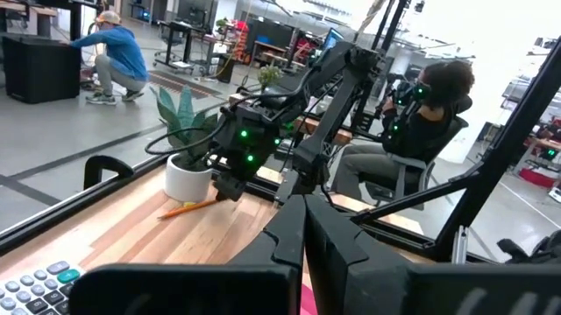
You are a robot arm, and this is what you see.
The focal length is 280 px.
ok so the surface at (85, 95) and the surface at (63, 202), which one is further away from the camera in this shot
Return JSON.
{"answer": "surface at (85, 95)"}
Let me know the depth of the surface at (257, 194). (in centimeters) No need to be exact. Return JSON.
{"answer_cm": 75}
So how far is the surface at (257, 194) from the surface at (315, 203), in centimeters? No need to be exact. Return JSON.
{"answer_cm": 67}
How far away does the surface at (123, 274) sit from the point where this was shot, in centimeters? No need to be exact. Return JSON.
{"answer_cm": 3}
